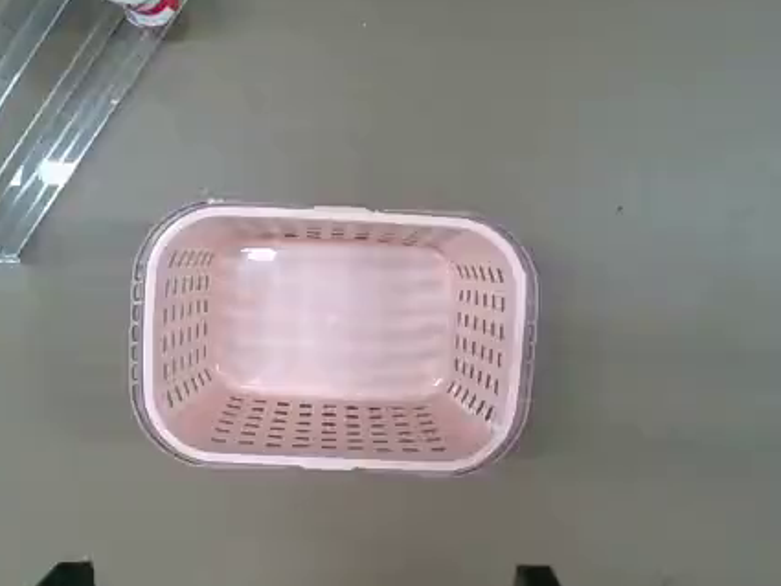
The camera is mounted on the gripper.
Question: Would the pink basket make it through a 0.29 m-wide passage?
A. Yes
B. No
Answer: A. Yes

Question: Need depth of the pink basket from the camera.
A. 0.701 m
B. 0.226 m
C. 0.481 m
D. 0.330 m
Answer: A. 0.701 m

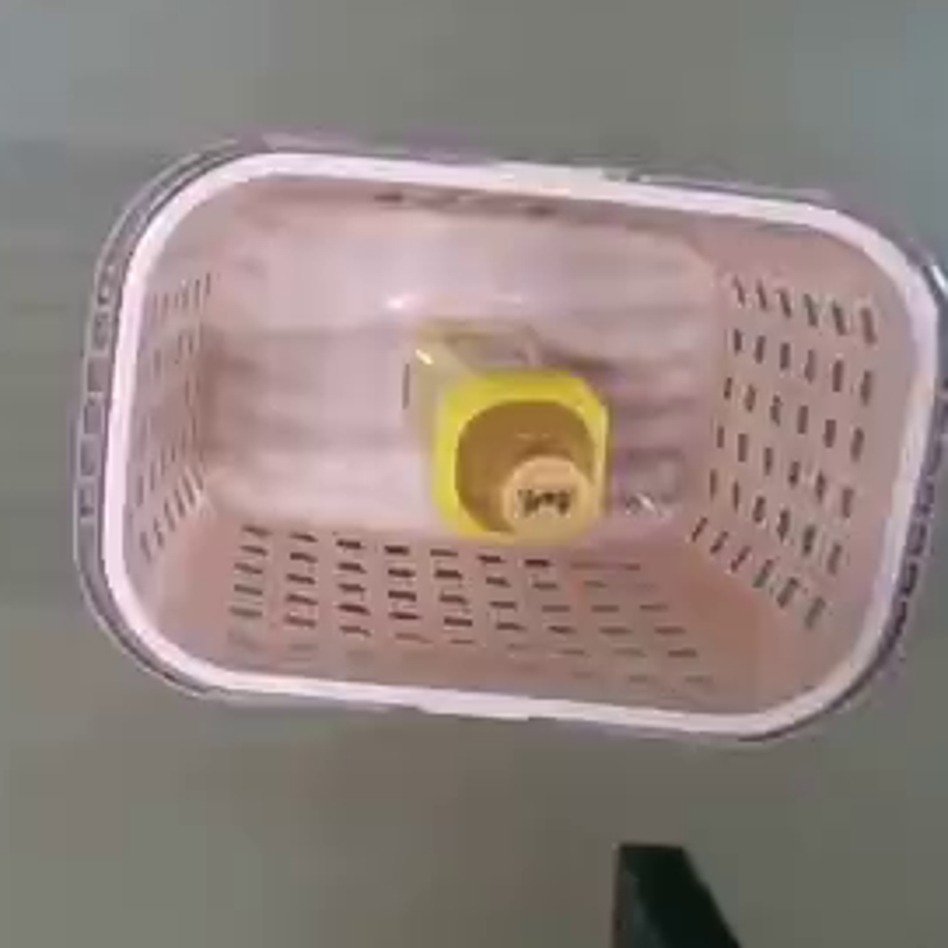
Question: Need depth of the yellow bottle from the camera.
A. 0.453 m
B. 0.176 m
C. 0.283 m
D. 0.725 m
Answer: A. 0.453 m

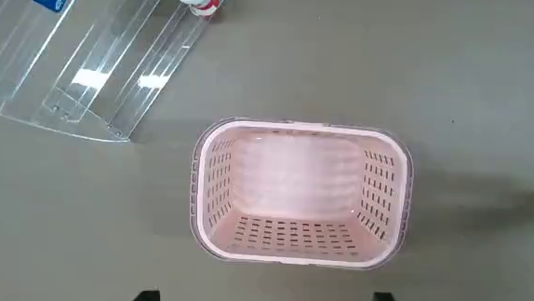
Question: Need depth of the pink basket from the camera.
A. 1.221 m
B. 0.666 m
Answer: B. 0.666 m

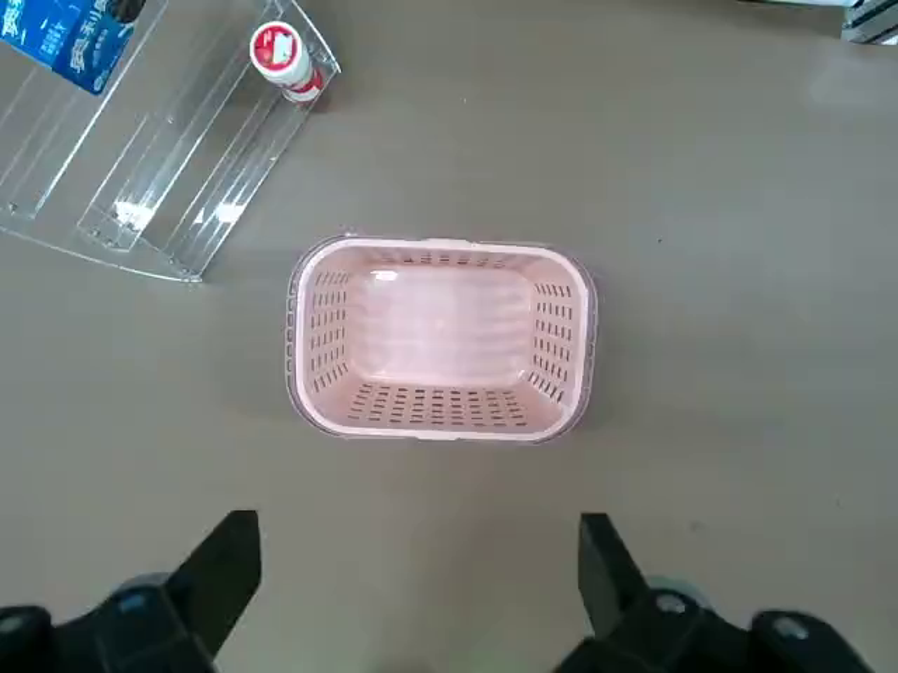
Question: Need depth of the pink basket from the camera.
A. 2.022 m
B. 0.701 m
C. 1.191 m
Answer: B. 0.701 m

